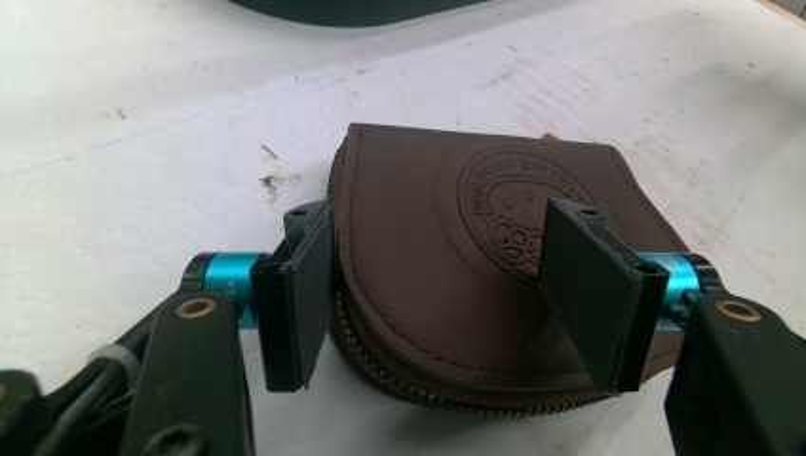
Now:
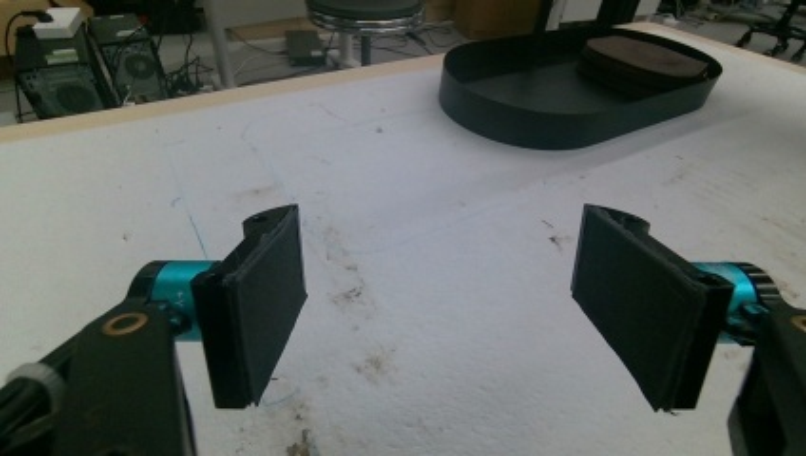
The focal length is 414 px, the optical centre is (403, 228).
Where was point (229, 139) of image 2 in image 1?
out of view
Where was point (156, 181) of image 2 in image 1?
out of view
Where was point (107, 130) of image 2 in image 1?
out of view
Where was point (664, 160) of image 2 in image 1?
[491, 51]
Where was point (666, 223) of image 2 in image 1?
hidden
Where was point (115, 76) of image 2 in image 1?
out of view
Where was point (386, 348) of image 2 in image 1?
out of view
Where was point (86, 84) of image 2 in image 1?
out of view
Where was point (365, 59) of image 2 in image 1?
out of view
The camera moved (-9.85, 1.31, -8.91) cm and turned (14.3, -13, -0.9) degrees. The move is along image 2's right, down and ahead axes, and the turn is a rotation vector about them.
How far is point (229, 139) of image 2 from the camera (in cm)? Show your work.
Same point in image 1: out of view, so can't triangulate
Depth ~ 29.5 cm
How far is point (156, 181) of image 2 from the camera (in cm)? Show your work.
Same point in image 1: out of view, so can't triangulate
Depth ~ 25.3 cm
